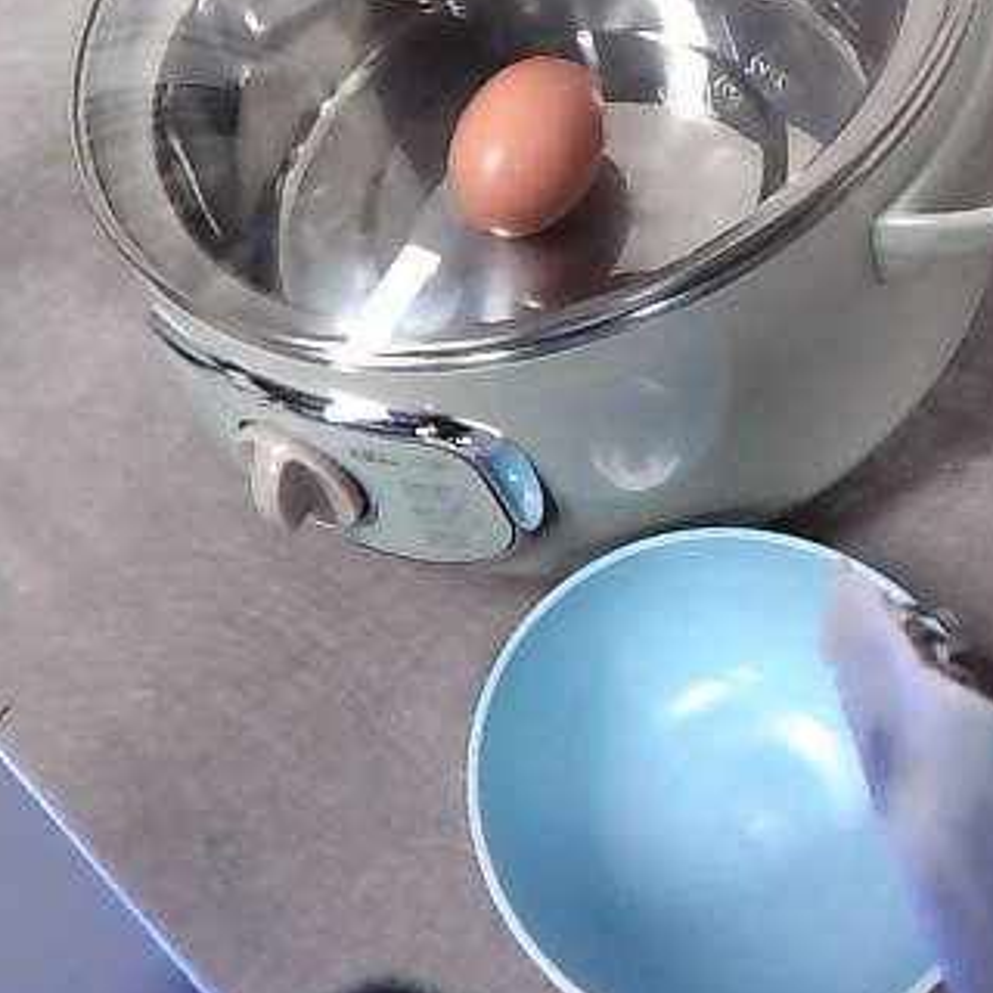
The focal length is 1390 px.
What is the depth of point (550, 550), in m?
0.371
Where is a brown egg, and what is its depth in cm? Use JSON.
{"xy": [532, 128], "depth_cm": 41.2}
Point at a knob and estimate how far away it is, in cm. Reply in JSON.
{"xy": [302, 485], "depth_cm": 36.8}
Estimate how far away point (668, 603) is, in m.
0.369
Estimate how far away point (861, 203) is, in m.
0.306
